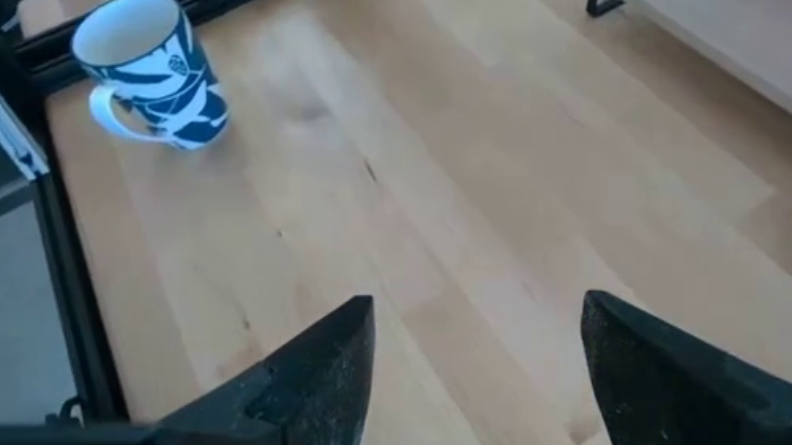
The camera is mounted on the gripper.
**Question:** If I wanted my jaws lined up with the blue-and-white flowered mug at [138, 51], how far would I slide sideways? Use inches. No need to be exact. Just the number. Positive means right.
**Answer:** -9

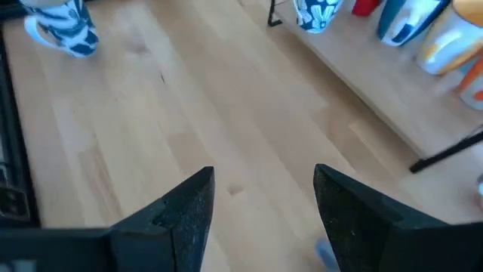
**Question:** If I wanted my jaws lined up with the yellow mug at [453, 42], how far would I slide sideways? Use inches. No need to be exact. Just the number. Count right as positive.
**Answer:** 12

